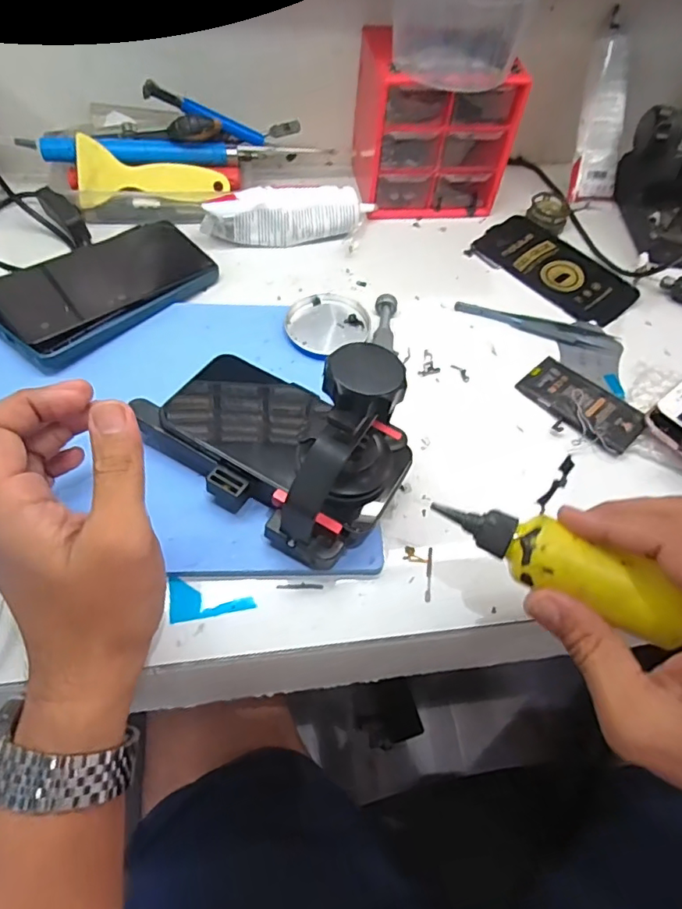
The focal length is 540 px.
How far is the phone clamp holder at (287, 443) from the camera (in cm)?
30.3
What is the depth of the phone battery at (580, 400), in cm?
39.0
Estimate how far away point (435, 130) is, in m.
0.444
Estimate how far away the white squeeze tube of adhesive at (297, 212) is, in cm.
46.8
